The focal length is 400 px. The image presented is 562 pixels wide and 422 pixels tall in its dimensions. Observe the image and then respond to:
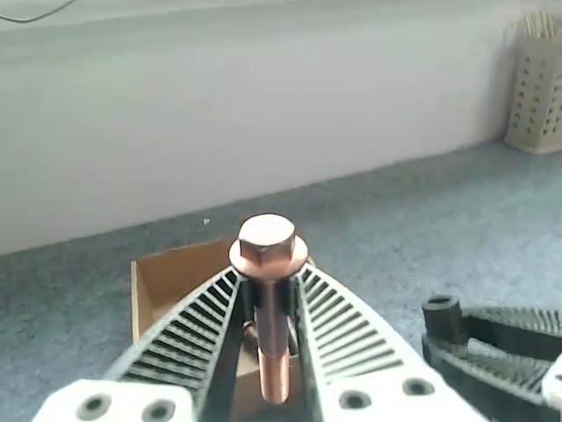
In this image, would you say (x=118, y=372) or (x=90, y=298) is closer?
(x=118, y=372)

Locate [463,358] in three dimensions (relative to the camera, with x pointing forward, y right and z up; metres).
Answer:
(0.178, 0.082, -0.066)

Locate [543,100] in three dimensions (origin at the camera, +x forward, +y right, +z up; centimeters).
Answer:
(55.4, 36.7, 15.4)

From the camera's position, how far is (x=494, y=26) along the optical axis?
1.791 feet

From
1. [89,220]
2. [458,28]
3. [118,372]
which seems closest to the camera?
[118,372]

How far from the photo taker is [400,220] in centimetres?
47.9

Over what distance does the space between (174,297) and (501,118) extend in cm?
56.7

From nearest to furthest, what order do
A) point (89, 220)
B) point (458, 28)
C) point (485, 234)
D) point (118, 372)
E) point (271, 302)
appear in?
1. point (118, 372)
2. point (271, 302)
3. point (485, 234)
4. point (89, 220)
5. point (458, 28)

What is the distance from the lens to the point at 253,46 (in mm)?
453

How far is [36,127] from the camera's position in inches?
16.53

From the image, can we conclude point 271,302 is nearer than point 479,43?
Yes

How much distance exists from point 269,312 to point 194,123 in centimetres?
38.9

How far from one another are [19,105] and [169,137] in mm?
150

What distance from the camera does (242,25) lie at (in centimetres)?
43.8

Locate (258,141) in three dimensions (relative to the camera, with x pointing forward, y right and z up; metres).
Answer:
(0.513, -0.028, 0.090)

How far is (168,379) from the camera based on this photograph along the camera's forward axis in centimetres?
8.2

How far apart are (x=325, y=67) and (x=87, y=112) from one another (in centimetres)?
28.1

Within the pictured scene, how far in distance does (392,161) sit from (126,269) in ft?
1.32

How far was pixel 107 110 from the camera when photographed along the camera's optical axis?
435mm

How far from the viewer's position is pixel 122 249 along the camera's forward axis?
47.1 centimetres

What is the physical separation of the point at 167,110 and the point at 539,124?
516 mm

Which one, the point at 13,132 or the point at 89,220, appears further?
the point at 89,220

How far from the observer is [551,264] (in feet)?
1.30
